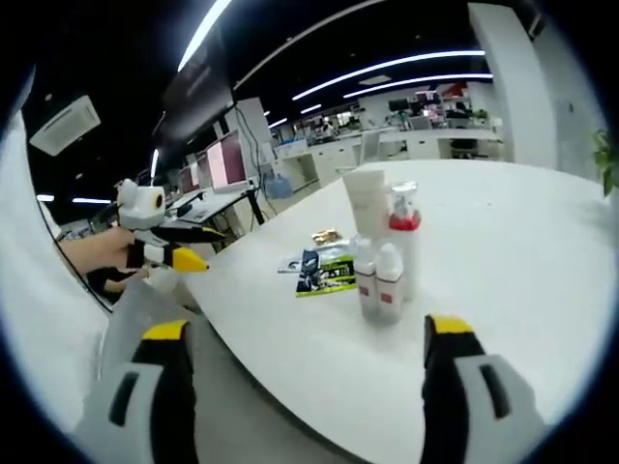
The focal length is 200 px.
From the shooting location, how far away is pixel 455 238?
1.102 ft

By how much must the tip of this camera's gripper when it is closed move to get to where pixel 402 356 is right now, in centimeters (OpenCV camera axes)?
(10.2, 9.4, 6.1)

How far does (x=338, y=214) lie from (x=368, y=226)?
1.171 feet

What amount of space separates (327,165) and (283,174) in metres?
1.08

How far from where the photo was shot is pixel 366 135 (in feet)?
5.84

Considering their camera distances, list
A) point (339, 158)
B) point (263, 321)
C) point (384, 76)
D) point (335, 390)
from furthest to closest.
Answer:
point (384, 76)
point (339, 158)
point (263, 321)
point (335, 390)

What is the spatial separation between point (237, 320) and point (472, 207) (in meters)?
0.61

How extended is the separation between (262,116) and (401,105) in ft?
11.90

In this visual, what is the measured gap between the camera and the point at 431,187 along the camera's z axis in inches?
23.18

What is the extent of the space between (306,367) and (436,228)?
382 mm

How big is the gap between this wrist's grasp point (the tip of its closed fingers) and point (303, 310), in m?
0.20

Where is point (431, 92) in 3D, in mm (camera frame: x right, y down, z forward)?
(2799, -3128, 3119)

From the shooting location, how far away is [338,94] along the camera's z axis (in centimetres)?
472.0

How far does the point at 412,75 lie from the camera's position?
12.850 ft

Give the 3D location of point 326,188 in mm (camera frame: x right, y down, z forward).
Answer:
(87, -198, 920)

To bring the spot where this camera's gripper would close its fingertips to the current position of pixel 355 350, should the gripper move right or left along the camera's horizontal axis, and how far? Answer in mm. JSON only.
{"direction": "right", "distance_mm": 49}

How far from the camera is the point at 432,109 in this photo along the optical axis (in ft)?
10.84

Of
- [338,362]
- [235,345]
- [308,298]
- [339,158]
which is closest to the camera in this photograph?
[338,362]

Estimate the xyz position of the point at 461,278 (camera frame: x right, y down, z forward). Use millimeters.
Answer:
(246, 77, 248)

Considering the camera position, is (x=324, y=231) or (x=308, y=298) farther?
(x=324, y=231)

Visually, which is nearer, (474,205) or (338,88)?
(474,205)

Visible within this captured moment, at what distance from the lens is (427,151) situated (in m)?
1.85

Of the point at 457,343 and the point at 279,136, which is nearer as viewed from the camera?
the point at 457,343

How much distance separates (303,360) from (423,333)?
0.16 m

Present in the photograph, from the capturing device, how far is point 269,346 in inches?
10.30

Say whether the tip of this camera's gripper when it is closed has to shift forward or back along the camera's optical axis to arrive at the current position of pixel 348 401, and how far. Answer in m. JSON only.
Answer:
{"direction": "forward", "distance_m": 0.032}

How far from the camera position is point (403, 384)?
15.6 centimetres
